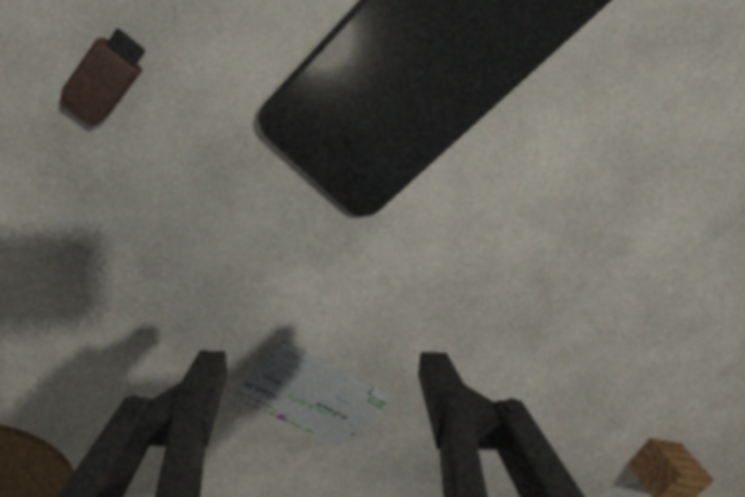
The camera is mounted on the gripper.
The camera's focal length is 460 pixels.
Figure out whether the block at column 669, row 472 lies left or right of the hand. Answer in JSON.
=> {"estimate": "right"}
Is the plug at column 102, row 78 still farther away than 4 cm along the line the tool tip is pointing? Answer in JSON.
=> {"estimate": true}
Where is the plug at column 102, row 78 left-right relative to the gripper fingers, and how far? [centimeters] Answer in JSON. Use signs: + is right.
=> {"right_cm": -8.8}
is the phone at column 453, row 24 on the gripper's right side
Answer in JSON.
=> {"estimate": true}
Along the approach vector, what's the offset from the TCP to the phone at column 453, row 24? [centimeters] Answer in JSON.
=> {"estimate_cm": 9.0}
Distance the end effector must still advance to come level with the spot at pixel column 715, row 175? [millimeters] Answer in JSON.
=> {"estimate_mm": 119}
